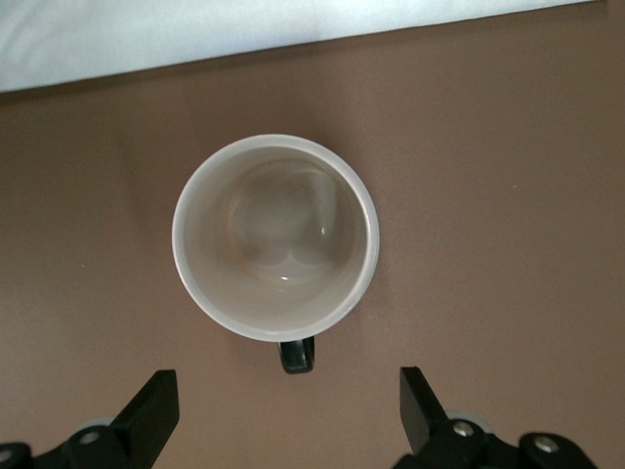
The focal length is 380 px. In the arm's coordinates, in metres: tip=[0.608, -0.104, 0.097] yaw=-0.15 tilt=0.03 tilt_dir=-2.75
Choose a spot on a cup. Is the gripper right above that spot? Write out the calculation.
Cup: at (276, 232)
Where the gripper would land: (295, 339)
Error right in the image: about -0.015 m
Error up in the image: about 0.050 m
Image right, in the arm's axes = (cos(yaw), sin(yaw)) = (cos(-0.15), sin(-0.15)) = (0.989, -0.149)
Image up, in the arm's axes = (-sin(yaw), cos(yaw)) = (0.149, 0.989)
Move = error right * image right + error up * image up = -0.015 * (0.989, -0.149) + 0.050 * (0.149, 0.989) = (-0.007, 0.052) m
Goal = tip + move = (0.608, -0.104) + (-0.007, 0.052) = (0.601, -0.052) m
Distance to move = sqrt((-0.007)^2 + 0.052^2) = 0.052 m
Lined up (within 0.02 m)? 0.052 >= 0.02, so no
